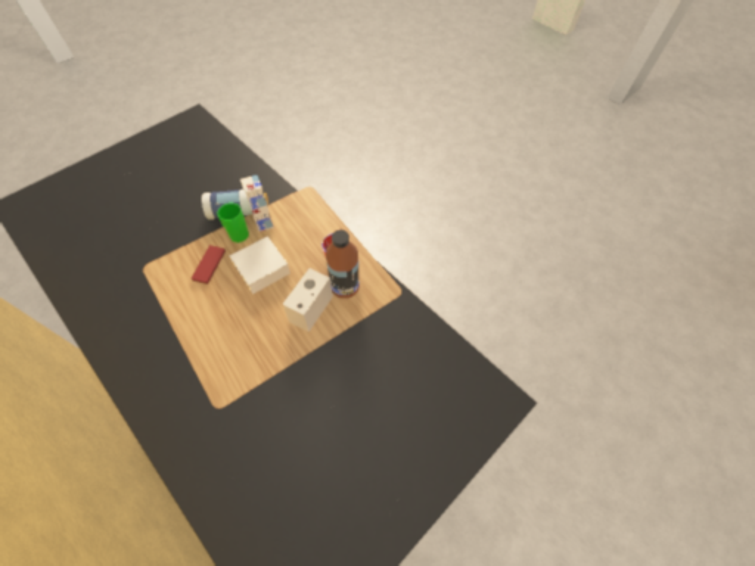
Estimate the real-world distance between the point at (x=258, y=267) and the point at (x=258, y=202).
13.1 cm
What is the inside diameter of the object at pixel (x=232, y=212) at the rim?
4.3 cm
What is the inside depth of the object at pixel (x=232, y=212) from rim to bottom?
7.4 cm
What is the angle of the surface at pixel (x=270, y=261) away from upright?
89°
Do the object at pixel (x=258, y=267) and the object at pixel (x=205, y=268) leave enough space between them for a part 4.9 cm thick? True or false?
False
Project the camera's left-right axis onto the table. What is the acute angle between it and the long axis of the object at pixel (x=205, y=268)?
76°
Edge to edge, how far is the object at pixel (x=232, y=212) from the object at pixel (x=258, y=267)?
4.3 cm
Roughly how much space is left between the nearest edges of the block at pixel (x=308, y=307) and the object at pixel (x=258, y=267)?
5.9 cm
